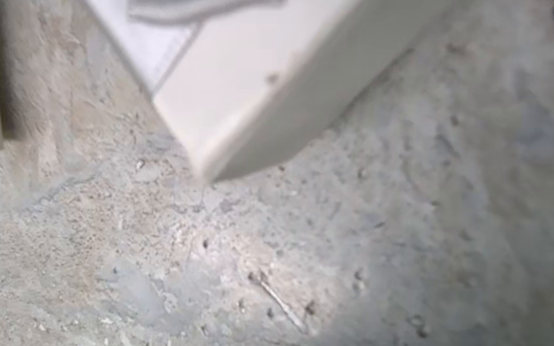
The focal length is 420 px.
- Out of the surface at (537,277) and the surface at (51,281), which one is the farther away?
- From the camera's viewpoint, the farther of the surface at (537,277) and the surface at (51,281) is the surface at (51,281).
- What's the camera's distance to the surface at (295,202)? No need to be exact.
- From the viewpoint of this photo, the surface at (295,202) is 9 centimeters away.
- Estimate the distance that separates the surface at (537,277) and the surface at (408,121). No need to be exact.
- The actual distance between the surface at (537,277) and the surface at (408,121) is close to 3 centimeters.
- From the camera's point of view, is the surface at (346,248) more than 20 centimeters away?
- Nope.
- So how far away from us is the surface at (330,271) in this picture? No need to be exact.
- From where the picture was taken, the surface at (330,271) is about 9 centimeters away.
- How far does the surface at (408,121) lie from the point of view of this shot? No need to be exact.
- The surface at (408,121) has a depth from the camera of 8 centimeters.
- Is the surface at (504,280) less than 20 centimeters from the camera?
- Yep.
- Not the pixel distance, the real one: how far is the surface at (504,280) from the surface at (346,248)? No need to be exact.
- distance from the surface at (504,280) to the surface at (346,248) is roughly 2 centimeters
